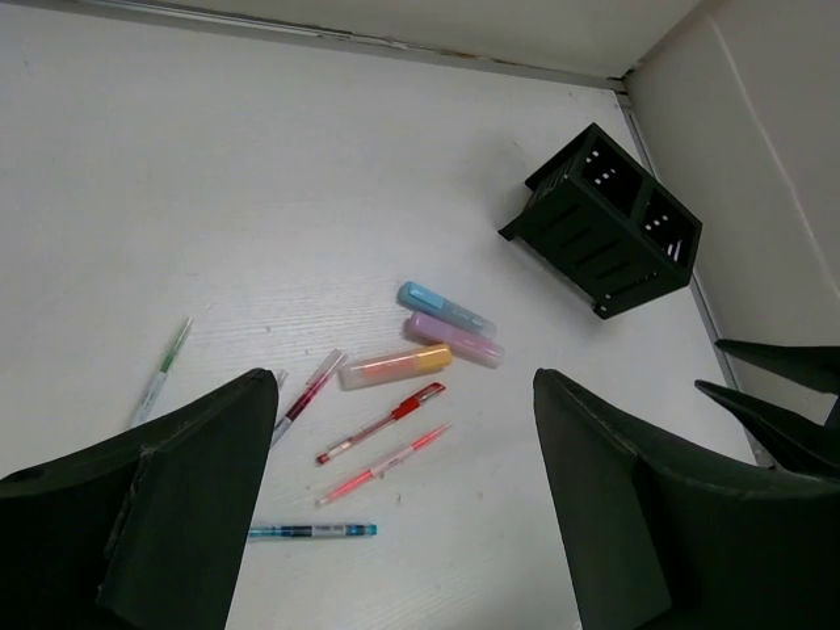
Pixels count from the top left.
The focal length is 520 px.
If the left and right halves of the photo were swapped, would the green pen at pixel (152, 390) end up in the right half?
Yes.
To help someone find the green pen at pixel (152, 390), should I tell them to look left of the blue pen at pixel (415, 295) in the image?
Yes.
